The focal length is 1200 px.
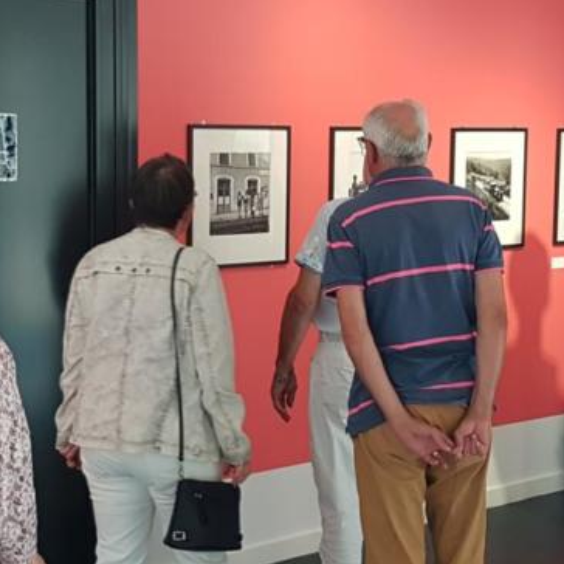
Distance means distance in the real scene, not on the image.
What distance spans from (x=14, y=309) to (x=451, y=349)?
1.68 metres

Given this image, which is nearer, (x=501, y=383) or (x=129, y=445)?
(x=129, y=445)

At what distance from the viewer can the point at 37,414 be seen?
4349 mm

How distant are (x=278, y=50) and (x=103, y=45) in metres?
0.83

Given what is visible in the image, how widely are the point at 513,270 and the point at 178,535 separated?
2.98 metres

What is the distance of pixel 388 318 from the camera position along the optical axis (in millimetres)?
3354

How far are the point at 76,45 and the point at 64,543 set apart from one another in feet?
6.02

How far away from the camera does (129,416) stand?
11.4 ft

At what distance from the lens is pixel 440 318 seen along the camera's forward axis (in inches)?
131

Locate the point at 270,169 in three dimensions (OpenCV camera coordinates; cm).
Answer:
(-5, -45, 484)

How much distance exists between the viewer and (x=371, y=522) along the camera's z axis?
3.45 metres

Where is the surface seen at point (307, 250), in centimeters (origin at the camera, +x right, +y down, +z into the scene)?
(8, -10, 390)

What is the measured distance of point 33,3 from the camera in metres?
4.15

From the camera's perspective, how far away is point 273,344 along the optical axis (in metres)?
4.96

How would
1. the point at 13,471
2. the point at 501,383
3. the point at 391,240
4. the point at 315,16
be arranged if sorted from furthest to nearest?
the point at 501,383
the point at 315,16
the point at 391,240
the point at 13,471

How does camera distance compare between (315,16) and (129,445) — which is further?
(315,16)

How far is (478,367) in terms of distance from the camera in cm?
336

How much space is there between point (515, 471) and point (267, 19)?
266 cm

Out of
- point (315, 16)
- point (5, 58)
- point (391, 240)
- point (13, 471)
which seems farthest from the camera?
point (315, 16)

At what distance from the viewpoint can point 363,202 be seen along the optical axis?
339cm

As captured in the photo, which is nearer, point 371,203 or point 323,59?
point 371,203

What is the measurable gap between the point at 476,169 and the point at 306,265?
1998mm

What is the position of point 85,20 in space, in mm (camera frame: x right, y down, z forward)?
(-704, -938, 4295)
